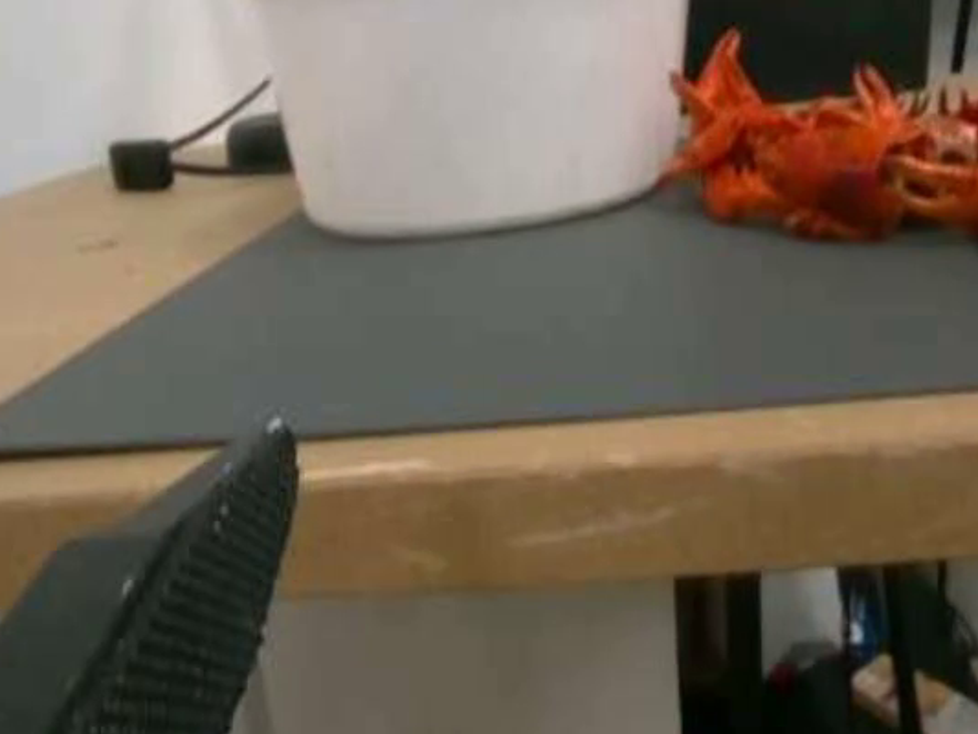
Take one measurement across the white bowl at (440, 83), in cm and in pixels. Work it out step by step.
Physical size ~ 17.7 cm
Edge pixels: (280, 102), (681, 57)
Size in pixels = sqrt((681 - 280)**2 + (102 - 57)**2) = 404 px
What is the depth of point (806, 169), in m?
0.326
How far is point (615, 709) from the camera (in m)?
0.983
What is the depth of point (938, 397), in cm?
21.1
